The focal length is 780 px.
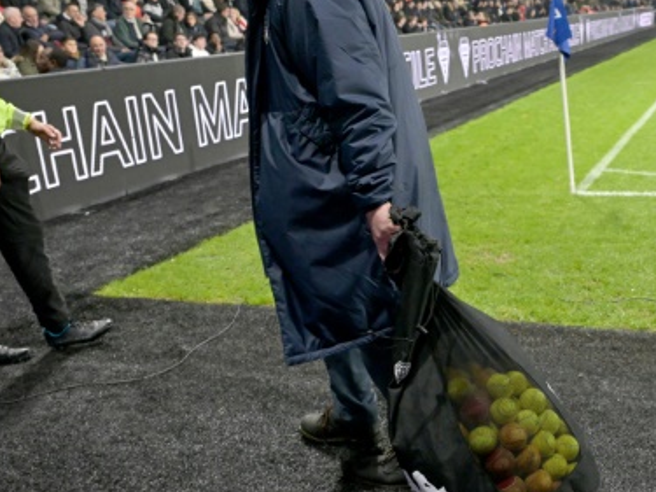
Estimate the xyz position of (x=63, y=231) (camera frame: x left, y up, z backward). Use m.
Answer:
(2.36, 0.11, -7.64)

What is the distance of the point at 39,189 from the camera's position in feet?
25.9

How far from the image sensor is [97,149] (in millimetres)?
8686

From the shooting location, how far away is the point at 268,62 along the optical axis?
272 centimetres

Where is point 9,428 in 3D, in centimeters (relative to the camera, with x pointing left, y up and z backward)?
(147, -86, -394)

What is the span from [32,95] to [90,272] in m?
2.37

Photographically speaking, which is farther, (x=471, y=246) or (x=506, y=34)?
(x=506, y=34)

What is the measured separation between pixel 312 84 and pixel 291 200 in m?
0.39

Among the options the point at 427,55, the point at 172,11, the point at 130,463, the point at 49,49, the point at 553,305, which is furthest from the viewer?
the point at 427,55

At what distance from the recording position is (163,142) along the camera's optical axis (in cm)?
968

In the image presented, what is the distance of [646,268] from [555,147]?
4917 mm

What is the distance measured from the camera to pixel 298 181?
2.65 metres

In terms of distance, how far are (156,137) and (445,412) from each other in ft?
25.6

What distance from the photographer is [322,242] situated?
2.71 metres

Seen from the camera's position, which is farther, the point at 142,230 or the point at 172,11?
the point at 172,11

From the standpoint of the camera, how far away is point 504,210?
7194 mm

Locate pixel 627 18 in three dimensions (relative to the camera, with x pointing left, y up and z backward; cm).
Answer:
(-1517, 1162, -3813)

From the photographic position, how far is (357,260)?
8.88 feet

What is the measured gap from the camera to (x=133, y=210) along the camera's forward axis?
8373mm

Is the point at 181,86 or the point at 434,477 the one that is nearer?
the point at 434,477

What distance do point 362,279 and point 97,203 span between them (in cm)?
649

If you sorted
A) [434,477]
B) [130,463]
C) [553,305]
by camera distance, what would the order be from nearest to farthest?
1. [434,477]
2. [130,463]
3. [553,305]

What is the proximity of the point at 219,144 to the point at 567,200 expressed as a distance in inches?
203
